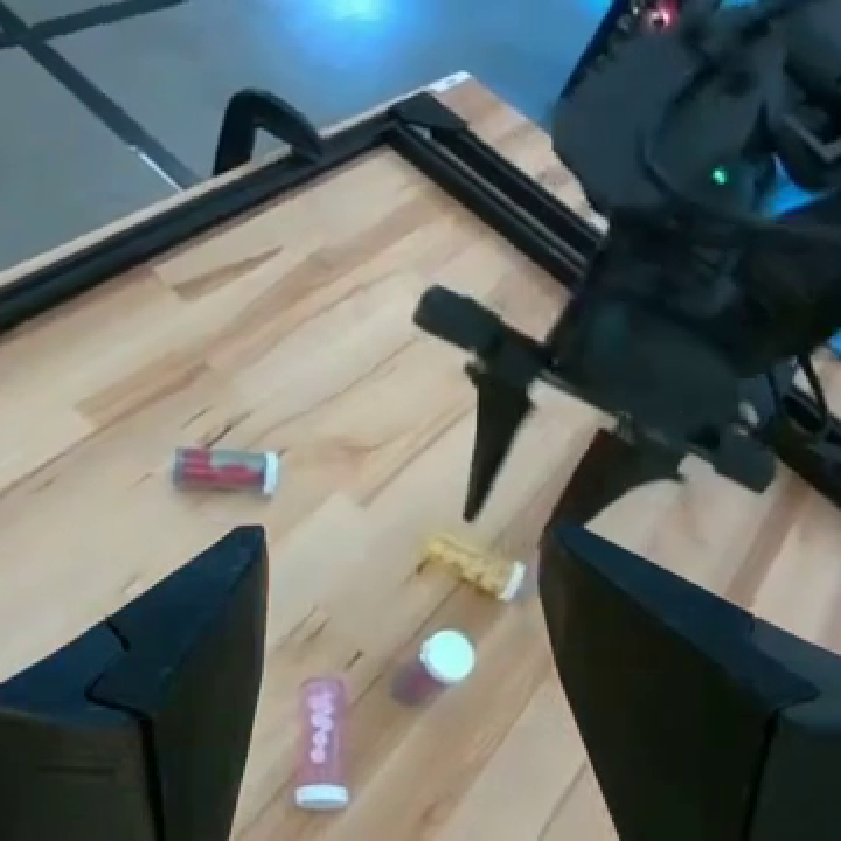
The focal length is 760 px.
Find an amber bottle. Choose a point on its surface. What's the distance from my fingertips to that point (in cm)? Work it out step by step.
Where the fingertips would meet: at (404, 560), depth ≈ 11.0 cm
Amber bottle: at (470, 564), depth ≈ 49.8 cm
Forward = object depth - fingertip depth = 49.8 - 11.0 = 38.8 cm
Right of the fingertips ≈ 7.9 cm
Down from the fingertips ≈ 7.1 cm
Total distance = √(forward² + right² + down²) = √(38.8² + 7.9² + 7.1²) = 40.2 cm
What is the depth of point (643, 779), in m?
0.079
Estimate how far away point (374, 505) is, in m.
0.504
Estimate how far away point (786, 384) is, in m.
0.656
